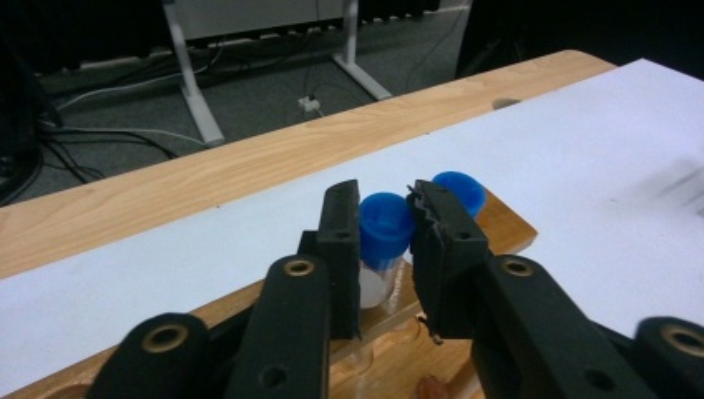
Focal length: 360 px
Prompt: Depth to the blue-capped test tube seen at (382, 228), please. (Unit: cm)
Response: 8.8 cm

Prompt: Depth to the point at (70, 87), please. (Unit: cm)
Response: 152.1 cm

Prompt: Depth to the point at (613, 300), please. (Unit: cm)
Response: 22.2 cm

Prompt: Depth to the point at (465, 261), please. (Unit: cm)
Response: 7.3 cm

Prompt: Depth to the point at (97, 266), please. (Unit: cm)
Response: 21.9 cm

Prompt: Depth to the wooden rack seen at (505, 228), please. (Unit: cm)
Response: 14.5 cm

